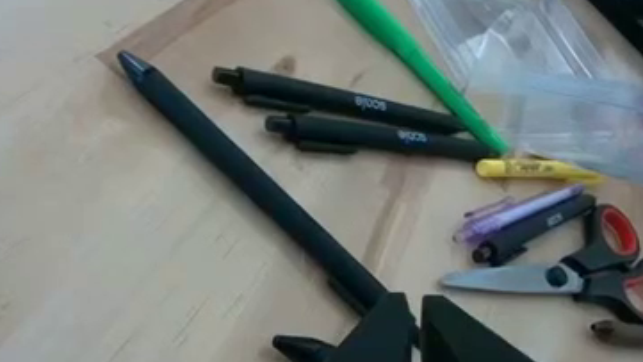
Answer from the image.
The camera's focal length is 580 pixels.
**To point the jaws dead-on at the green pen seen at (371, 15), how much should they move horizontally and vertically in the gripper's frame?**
The alignment correction needed for the green pen seen at (371, 15) in the end effector's frame is 0.7 centimeters left and 5.2 centimeters up.

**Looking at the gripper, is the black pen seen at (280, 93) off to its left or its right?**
I'm going with left.

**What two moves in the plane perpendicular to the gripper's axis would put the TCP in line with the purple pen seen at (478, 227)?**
Move 4.2 centimeters right and 3.9 centimeters down.

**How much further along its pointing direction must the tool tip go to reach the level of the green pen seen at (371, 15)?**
23.1 centimeters more.

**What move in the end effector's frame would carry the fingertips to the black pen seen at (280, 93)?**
Shift 4.4 centimeters left, 2.3 centimeters up and 14.0 centimeters forward.

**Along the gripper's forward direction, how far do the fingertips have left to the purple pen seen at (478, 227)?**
Around 15.2 centimeters to go.

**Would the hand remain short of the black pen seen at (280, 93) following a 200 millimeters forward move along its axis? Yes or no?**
no

